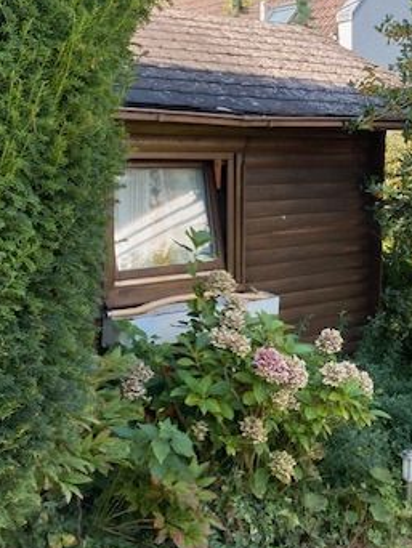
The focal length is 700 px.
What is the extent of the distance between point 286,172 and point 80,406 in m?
4.08

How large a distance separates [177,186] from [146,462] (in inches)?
109

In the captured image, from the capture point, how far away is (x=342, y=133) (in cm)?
663

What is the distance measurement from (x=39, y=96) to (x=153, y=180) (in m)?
3.27

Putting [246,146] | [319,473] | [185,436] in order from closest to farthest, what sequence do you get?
[185,436] → [319,473] → [246,146]

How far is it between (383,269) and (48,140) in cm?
565

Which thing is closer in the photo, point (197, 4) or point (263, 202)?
point (263, 202)

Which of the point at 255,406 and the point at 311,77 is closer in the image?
the point at 255,406

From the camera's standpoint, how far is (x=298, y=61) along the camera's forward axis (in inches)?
296

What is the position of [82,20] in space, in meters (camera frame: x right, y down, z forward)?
(-0.41, -0.84, 2.26)

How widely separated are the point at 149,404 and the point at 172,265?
183cm

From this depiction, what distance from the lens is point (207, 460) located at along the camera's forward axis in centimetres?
400

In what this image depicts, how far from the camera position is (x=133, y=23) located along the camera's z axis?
2641 millimetres

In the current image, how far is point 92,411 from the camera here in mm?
3065

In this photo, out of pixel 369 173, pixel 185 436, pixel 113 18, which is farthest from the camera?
pixel 369 173

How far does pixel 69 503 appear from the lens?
3.67 metres

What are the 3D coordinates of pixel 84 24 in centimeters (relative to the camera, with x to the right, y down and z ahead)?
(-40, -83, 227)

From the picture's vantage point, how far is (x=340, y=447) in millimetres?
4441

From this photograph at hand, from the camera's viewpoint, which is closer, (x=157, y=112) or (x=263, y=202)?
(x=157, y=112)

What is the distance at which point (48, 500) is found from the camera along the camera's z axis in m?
3.39

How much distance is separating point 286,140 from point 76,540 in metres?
3.90

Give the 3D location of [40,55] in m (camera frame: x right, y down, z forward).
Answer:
(-0.54, -0.72, 2.28)

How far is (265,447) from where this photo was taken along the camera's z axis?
3.82 metres
